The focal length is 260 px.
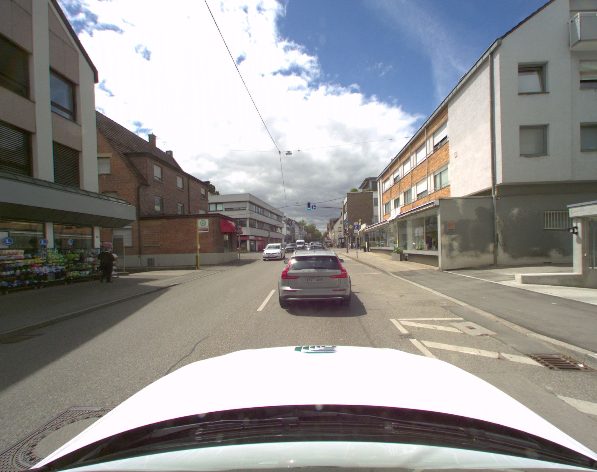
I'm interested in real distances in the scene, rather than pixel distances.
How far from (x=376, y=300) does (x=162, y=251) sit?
67.3ft

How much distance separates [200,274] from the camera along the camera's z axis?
1540 centimetres

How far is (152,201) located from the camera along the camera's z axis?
80.7 feet

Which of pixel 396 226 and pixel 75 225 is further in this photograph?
pixel 396 226

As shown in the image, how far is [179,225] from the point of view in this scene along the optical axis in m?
22.3

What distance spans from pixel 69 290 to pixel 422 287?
12.8 m

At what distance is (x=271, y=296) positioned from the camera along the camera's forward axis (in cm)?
812

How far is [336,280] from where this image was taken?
19.4ft

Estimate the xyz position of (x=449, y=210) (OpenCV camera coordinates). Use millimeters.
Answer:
(7157, -1166, 11882)

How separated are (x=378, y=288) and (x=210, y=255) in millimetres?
16521

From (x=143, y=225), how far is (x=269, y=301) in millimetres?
19657

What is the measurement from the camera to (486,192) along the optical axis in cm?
1283

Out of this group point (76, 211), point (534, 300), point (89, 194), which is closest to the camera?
point (534, 300)

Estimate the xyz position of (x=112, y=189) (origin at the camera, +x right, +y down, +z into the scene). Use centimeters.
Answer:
(-1571, -382, 2300)

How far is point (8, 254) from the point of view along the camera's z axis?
9152 mm

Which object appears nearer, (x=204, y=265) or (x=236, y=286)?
(x=236, y=286)

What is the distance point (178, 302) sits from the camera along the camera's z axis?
7.87 metres

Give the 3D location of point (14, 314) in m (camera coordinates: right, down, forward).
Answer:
(-7.02, 1.94, 6.72)

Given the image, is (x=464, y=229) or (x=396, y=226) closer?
(x=464, y=229)

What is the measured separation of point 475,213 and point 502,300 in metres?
7.05

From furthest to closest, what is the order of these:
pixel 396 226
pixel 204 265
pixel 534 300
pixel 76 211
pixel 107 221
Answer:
pixel 396 226 > pixel 204 265 > pixel 107 221 > pixel 76 211 > pixel 534 300

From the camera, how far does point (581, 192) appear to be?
11.4 meters

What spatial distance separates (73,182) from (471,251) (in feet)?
61.3
